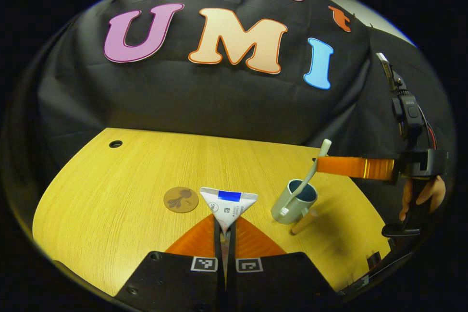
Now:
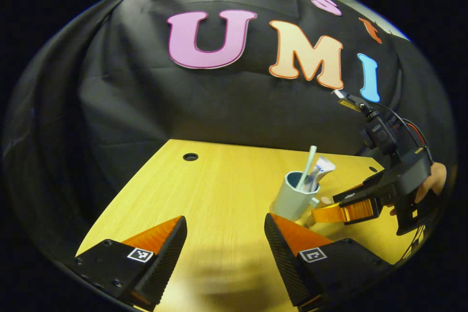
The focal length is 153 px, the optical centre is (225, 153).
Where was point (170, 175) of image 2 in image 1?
[92, 162]
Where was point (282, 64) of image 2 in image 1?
[203, 50]
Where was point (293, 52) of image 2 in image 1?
[218, 37]
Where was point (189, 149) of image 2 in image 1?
[117, 137]
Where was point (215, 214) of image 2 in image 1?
[115, 196]
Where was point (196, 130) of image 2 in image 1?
[124, 119]
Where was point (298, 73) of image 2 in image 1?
[222, 58]
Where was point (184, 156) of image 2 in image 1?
[111, 144]
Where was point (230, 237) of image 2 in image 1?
[120, 218]
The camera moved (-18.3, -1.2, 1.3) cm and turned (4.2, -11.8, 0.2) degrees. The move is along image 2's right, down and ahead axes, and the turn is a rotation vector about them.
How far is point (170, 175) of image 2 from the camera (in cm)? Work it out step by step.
Same point in image 1: (92, 162)
Lens distortion: too large to triangulate
Depth ≈ 43.2 cm
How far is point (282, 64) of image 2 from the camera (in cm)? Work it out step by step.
Same point in image 1: (203, 50)
Lens distortion: too large to triangulate
Depth ≈ 42.8 cm
